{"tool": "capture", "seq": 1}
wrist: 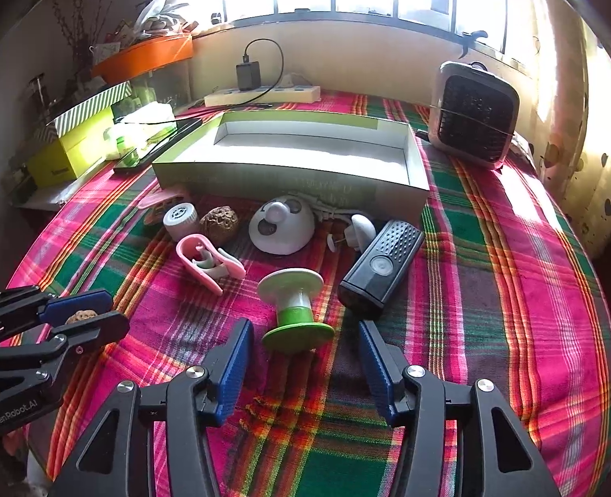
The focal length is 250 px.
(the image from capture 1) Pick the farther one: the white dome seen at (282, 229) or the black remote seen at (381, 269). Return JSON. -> {"result": "white dome"}
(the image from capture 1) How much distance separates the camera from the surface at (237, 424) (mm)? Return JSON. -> {"result_mm": 91}
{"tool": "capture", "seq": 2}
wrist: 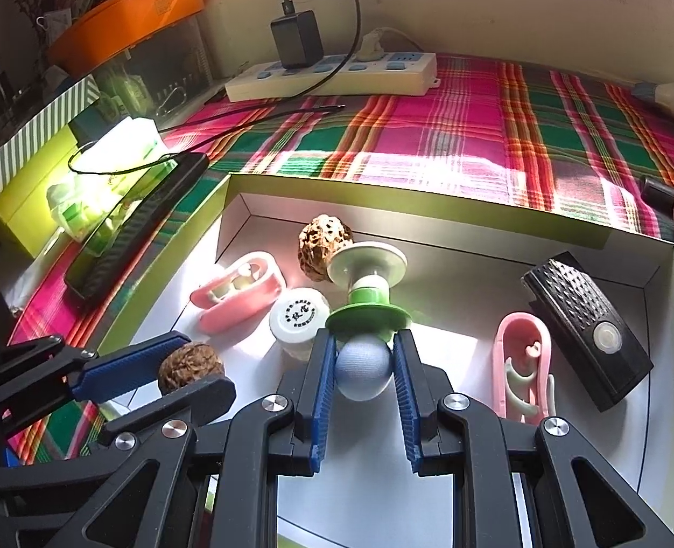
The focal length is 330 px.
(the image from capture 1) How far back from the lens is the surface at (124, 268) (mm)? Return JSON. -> {"result_mm": 157}
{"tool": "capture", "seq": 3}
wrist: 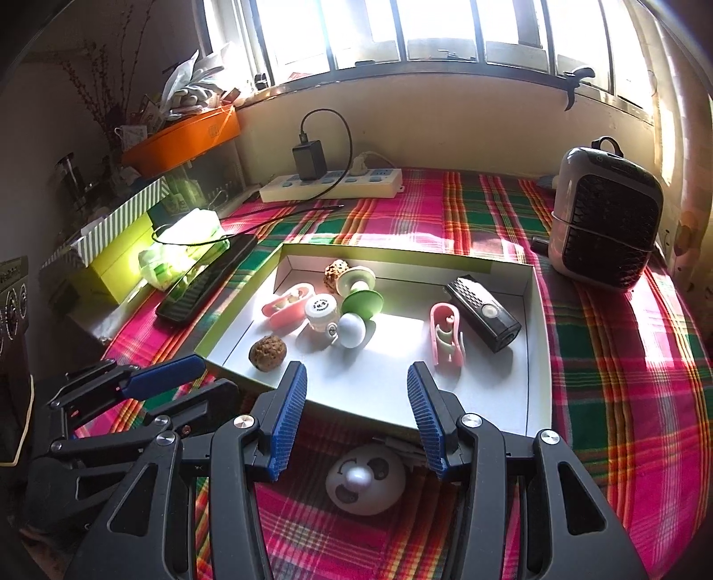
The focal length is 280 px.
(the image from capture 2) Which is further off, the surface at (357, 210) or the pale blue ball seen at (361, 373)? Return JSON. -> {"result": "surface at (357, 210)"}
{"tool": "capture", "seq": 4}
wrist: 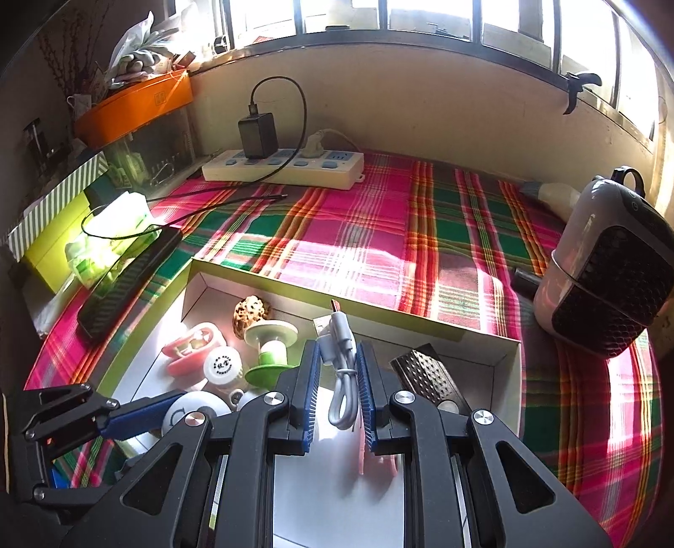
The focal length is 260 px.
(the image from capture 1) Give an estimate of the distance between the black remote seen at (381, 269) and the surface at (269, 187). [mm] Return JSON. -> {"result_mm": 108}
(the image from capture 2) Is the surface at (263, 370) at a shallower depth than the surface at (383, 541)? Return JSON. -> {"result": false}
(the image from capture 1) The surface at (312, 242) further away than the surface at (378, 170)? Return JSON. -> {"result": false}
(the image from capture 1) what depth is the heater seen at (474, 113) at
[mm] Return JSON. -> {"result_mm": 214}
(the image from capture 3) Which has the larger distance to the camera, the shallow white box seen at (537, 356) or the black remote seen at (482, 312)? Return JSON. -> {"result": "black remote"}
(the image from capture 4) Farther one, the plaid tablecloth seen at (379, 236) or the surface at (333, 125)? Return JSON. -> {"result": "surface at (333, 125)"}
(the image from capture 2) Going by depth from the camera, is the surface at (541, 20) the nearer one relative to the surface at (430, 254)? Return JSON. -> {"result": false}
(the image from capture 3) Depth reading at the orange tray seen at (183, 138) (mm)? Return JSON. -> {"result_mm": 355}
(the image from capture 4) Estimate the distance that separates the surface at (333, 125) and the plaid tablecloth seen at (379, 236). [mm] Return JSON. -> {"result_mm": 265}
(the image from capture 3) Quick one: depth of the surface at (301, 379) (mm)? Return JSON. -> {"result_mm": 110}
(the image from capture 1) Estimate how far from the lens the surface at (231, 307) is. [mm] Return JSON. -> {"result_mm": 136}
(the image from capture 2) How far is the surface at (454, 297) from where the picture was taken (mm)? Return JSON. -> {"result_mm": 143}
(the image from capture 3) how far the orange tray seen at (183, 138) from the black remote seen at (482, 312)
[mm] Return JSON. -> {"result_mm": 525}
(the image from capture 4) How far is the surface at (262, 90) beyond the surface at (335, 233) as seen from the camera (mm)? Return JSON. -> {"result_mm": 106}
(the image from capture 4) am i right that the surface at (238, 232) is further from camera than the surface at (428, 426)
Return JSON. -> {"result": true}
